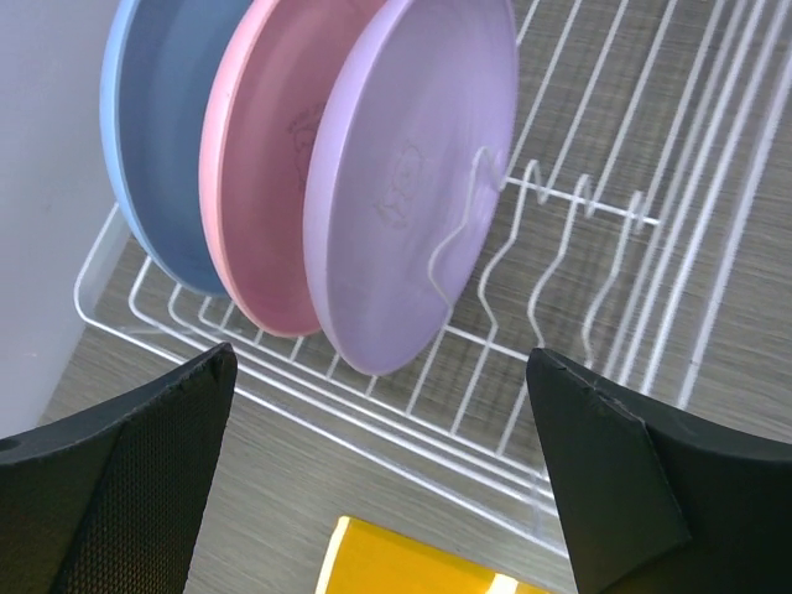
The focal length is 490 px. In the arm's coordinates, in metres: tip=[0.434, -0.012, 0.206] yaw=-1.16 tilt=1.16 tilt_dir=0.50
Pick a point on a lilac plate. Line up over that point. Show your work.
Lilac plate: at (408, 173)
Where the gripper would land: (446, 399)
Error right in the picture ≈ -0.004 m
Error up in the picture ≈ 0.105 m
Picture right, in the arm's axes = (cos(yaw), sin(yaw)) = (cos(-1.16), sin(-1.16)) = (0.399, -0.917)
Picture up, in the arm's axes = (-sin(yaw), cos(yaw)) = (0.917, 0.399)
Move = error right × picture right + error up × picture up = -0.004 × (0.399, -0.917) + 0.105 × (0.917, 0.399) = (0.095, 0.046) m
New position = tip + move = (0.434, -0.012) + (0.095, 0.046) = (0.529, 0.034) m
Distance to move = √(0.095² + 0.046²) = 0.106 m
Lined up before moving (within 0.02 m)? 0.106 ≥ 0.02, so no
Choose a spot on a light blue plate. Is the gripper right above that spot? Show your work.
Light blue plate: at (155, 149)
Where the gripper would land: (446, 399)
Error right in the picture ≈ -0.117 m
Error up in the picture ≈ 0.105 m
Picture right, in the arm's axes = (cos(yaw), sin(yaw)) = (cos(-1.16), sin(-1.16)) = (0.399, -0.917)
Picture up, in the arm's axes = (-sin(yaw), cos(yaw)) = (0.917, 0.399)
Move = error right × picture right + error up × picture up = -0.117 × (0.399, -0.917) + 0.105 × (0.917, 0.399) = (0.050, 0.149) m
New position = tip + move = (0.434, -0.012) + (0.050, 0.149) = (0.484, 0.137) m
Distance to move = √(0.050² + 0.149²) = 0.157 m
Lined up (within 0.02 m)? 0.157 ≥ 0.02, so no
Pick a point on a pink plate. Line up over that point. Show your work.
Pink plate: at (266, 173)
Where the gripper would land: (446, 399)
Error right in the picture ≈ -0.067 m
Error up in the picture ≈ 0.096 m
Picture right, in the arm's axes = (cos(yaw), sin(yaw)) = (cos(-1.16), sin(-1.16)) = (0.399, -0.917)
Picture up, in the arm's axes = (-sin(yaw), cos(yaw)) = (0.917, 0.399)
Move = error right × picture right + error up × picture up = -0.067 × (0.399, -0.917) + 0.096 × (0.917, 0.399) = (0.061, 0.100) m
New position = tip + move = (0.434, -0.012) + (0.061, 0.100) = (0.495, 0.088) m
Distance to move = √(0.061² + 0.100²) = 0.117 m
Lined up before moving (within 0.02 m)? 0.117 ≥ 0.02, so no
